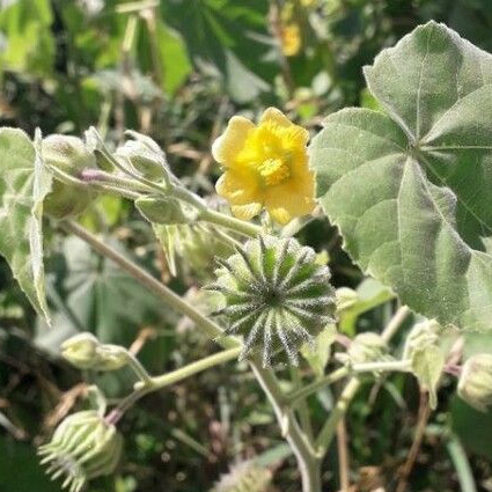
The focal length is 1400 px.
Depth of the ribbed seed capsule at column 274, row 296 from the viewer?
A. 4.7 inches B. 49.6 inches C. 22.5 inches D. 10.2 inches
-> D.
With the gripper opened to 2 inches, will the ribbed seed capsule at column 274, row 296 fit between the fingers?
A. Yes B. No
-> A.
distance from camera to the large leaf at column 456, row 184?
A. 6.5 inches B. 10.5 inches
-> B.
